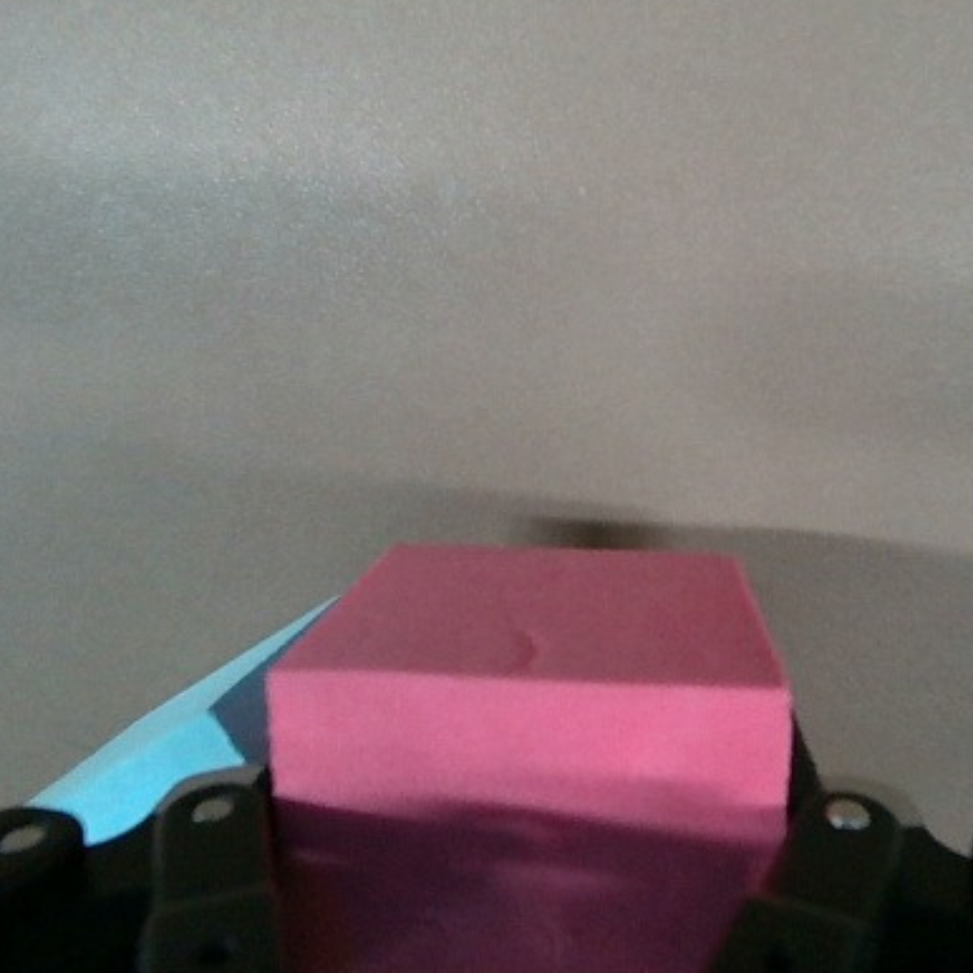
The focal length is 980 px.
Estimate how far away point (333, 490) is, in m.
0.208
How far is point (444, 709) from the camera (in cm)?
11.1
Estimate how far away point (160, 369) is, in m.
0.210
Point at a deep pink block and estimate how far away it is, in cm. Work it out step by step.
Location: (528, 739)
Opposite edges: (273, 759), (787, 759)
Apparent size = 787 - 273 = 514 px
Physical size ≈ 5.9 cm
Depth = focal length × physical size / apparent size = 980 × 5.9 / 514 = 11.2 cm
